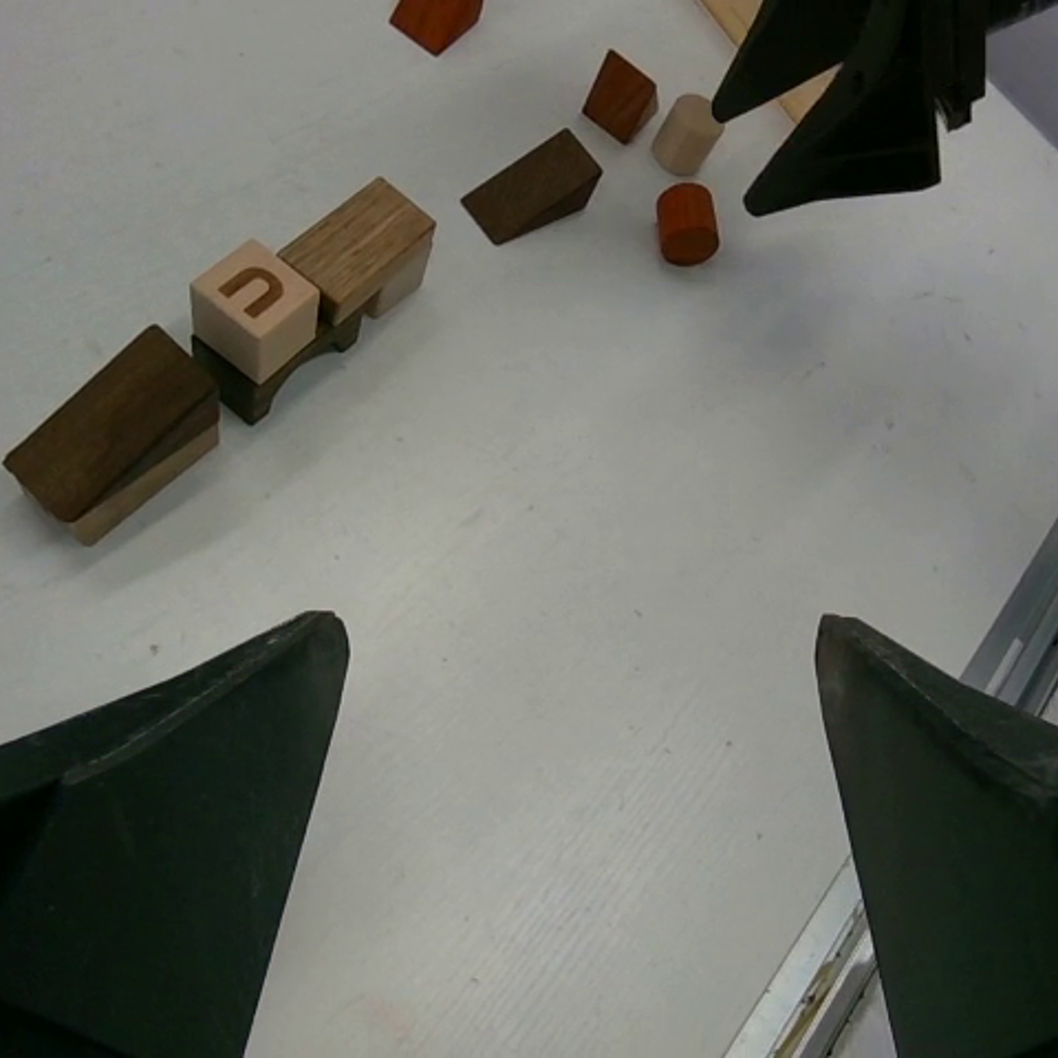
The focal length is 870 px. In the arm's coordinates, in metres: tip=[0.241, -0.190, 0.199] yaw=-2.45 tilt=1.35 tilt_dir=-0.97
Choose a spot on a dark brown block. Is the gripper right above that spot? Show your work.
Dark brown block: pixel (547, 186)
Spot straight below the gripper: (403, 795)
Error right in the image: about 0.035 m
Error up in the image: about 0.280 m
Image right, in the arm's axes = (cos(yaw), sin(yaw)) = (cos(-2.45), sin(-2.45)) = (-0.770, -0.638)
Image up, in the arm's axes = (-sin(yaw), cos(yaw)) = (0.638, -0.770)
Move = error right * image right + error up * image up = 0.035 * (-0.770, -0.638) + 0.280 * (0.638, -0.770) = (0.152, -0.238) m
New position = tip + move = (0.241, -0.190) + (0.152, -0.238) = (0.393, -0.428) m
Distance to move = sqrt(0.152^2 + (-0.238)^2) = 0.282 m
Lined up (within 0.02 m)? 0.282 >= 0.02, so no
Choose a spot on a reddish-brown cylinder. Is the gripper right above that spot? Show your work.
Reddish-brown cylinder: pixel (691, 241)
Spot straight below the gripper: (403, 795)
Error right in the image: about 0.109 m
Error up in the image: about 0.271 m
Image right, in the arm's axes = (cos(yaw), sin(yaw)) = (cos(-2.45), sin(-2.45)) = (-0.770, -0.638)
Image up, in the arm's axes = (-sin(yaw), cos(yaw)) = (0.638, -0.770)
Move = error right * image right + error up * image up = 0.109 * (-0.770, -0.638) + 0.271 * (0.638, -0.770) = (0.089, -0.278) m
New position = tip + move = (0.241, -0.190) + (0.089, -0.278) = (0.330, -0.468) m
Distance to move = sqrt(0.089^2 + (-0.278)^2) = 0.292 m
Lined up (within 0.02 m)? 0.292 >= 0.02, so no
